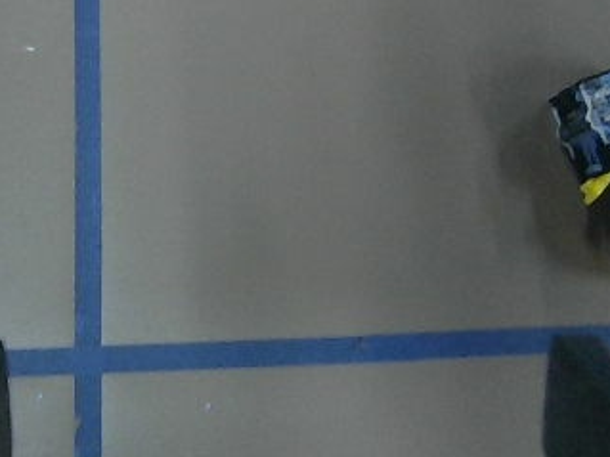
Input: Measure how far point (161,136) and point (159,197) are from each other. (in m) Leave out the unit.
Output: 0.023
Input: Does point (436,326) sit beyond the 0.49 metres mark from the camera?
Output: Nope.
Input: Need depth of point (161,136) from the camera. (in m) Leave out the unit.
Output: 0.332
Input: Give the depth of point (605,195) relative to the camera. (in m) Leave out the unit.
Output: 0.359
